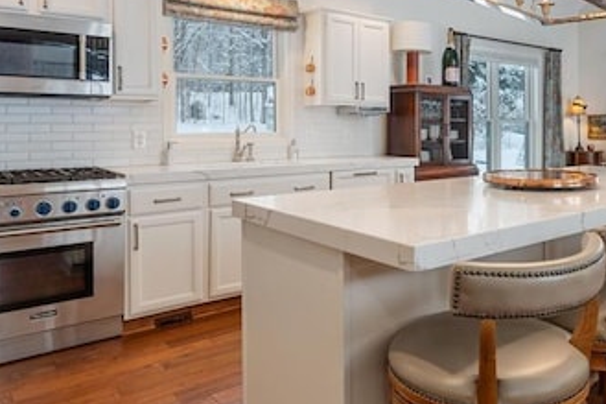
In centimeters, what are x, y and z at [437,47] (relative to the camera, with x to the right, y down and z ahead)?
(148, -170, 571)

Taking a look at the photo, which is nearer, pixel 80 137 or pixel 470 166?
pixel 80 137

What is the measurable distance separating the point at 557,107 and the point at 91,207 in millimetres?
5743

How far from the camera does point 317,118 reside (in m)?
4.92

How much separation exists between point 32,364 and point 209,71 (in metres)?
2.28

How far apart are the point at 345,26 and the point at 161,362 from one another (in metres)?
2.88

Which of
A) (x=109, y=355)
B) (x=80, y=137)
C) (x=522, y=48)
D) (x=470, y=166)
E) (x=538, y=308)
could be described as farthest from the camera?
(x=522, y=48)

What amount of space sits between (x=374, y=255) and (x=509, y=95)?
585cm

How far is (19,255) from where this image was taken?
10.8ft

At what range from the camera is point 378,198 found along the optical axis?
2096 millimetres

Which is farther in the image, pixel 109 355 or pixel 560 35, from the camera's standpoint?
pixel 560 35

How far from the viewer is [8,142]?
3.75 m

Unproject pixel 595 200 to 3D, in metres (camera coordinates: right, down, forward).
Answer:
(1.10, 0.00, 1.91)

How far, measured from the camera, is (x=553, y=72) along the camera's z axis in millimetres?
6640

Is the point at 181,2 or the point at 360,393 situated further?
the point at 181,2

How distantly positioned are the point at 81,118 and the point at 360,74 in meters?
2.13

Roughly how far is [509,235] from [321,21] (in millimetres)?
3446

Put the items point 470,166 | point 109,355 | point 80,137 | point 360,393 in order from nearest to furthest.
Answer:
1. point 360,393
2. point 109,355
3. point 80,137
4. point 470,166

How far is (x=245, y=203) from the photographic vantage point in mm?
1990

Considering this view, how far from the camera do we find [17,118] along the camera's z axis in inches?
148

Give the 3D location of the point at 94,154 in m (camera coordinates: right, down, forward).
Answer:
(-1.36, -0.35, 4.04)

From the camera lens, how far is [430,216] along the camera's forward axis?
1652 millimetres

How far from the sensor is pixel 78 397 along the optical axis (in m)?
2.88
